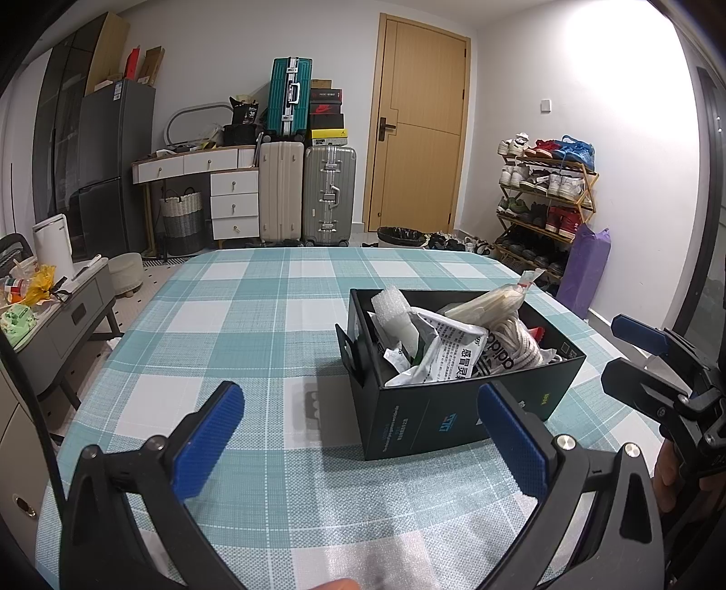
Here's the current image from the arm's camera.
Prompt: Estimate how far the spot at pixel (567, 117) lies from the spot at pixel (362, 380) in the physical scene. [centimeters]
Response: 204.4 centimeters

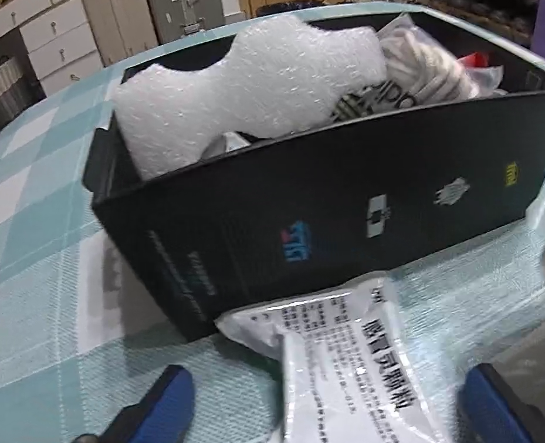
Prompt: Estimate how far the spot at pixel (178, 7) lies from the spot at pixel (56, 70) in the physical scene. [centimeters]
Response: 67.8 centimeters

